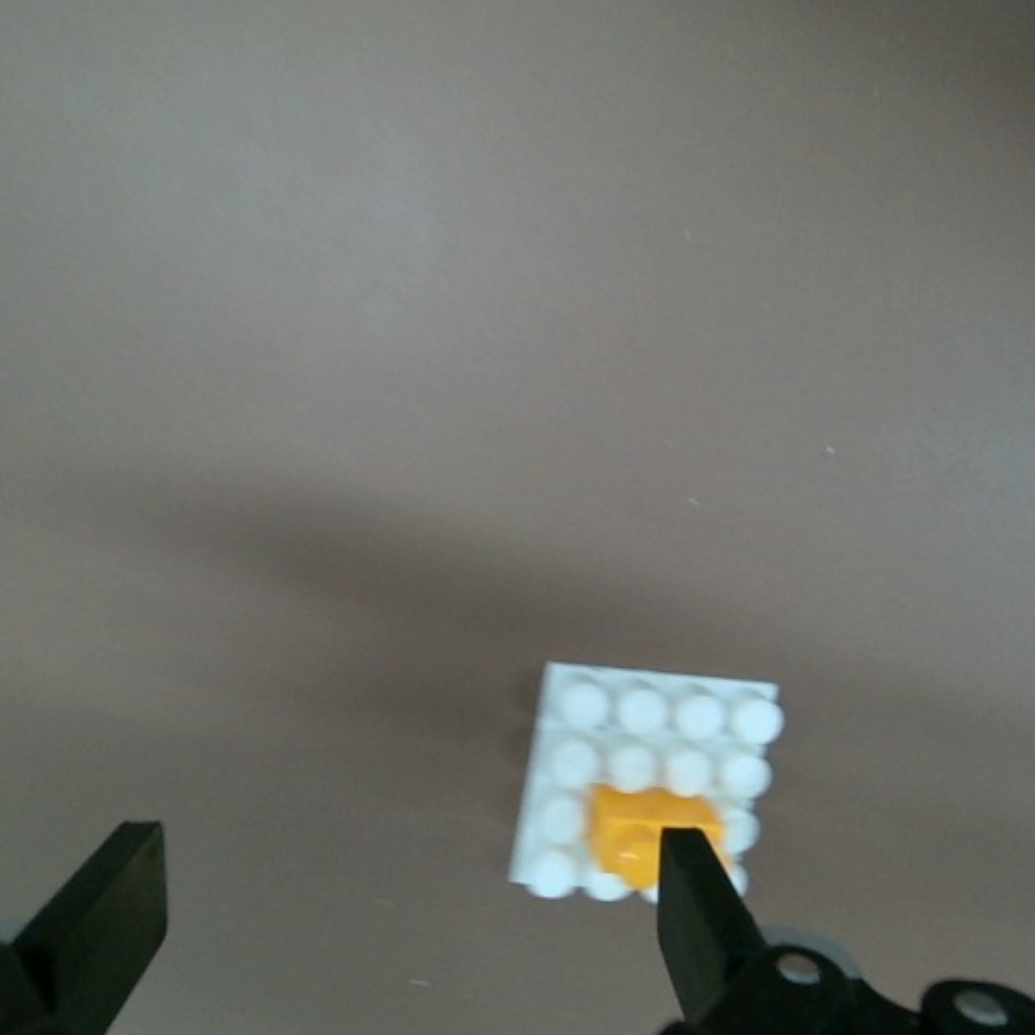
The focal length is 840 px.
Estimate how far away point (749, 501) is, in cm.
43.7
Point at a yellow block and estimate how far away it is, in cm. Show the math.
Pixel: (626, 824)
Edges: (652, 884), (659, 789)
Size in pixels = √((659 − 652)² + (884 − 789)²) = 95 px
Actual size ≈ 4.9 cm
Depth = focal length × actual size ÷ size in pixels = 840 × 4.9 ÷ 95 = 43.3 cm
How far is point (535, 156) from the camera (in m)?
0.389
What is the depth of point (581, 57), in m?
0.382
